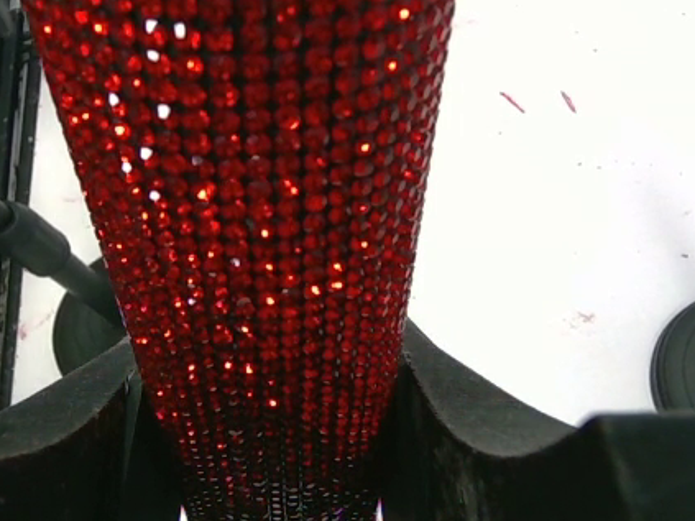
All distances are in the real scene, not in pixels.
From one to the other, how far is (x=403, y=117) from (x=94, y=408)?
0.056 metres

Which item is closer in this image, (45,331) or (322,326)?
(322,326)

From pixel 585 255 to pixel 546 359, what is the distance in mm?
70

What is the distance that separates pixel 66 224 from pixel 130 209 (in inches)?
16.87

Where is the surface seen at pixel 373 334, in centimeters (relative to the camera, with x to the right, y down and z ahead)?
(0.3, 1.0, 8.7)

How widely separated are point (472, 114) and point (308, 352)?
1.295 ft

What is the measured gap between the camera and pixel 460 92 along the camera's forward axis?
0.456 meters

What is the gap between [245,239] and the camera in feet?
0.228

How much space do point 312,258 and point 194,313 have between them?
17mm

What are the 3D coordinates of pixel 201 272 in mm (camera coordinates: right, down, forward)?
(-17, 1, 73)

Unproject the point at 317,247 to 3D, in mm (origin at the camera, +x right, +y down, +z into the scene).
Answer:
(-3, -2, 71)

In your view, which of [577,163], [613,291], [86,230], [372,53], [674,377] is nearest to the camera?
[372,53]

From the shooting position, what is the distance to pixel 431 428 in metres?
0.083

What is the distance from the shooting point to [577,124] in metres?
0.432

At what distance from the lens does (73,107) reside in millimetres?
65

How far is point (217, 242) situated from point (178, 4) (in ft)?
0.084

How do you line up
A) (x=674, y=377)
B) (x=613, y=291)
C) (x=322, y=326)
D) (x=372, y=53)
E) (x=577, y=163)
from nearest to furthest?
(x=372, y=53), (x=322, y=326), (x=674, y=377), (x=613, y=291), (x=577, y=163)

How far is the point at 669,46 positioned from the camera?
1.469ft

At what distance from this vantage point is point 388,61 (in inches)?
2.44

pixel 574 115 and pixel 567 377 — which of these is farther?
pixel 574 115

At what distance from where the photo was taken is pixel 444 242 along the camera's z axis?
0.410 meters

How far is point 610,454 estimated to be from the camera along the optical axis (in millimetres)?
36
